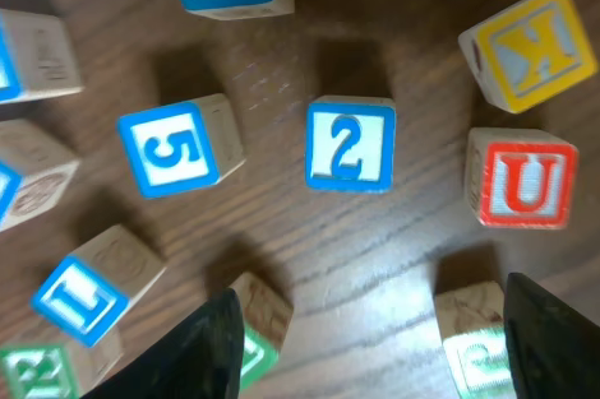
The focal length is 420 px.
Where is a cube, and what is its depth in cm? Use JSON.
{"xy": [17, 167], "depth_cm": 15.0}
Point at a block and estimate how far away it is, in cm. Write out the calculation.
Pixel: (527, 49)
Edges: (508, 8), (552, 96)
Size in pixels = sqrt((552 - 508)^2 + (96 - 8)^2) = 98 px
Actual size: about 3.1 cm
Depth = focal length * actual size / size in pixels = 420 * 3.1 / 98 = 13.3 cm
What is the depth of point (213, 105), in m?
0.152
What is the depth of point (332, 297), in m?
0.189
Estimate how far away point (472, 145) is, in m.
0.158
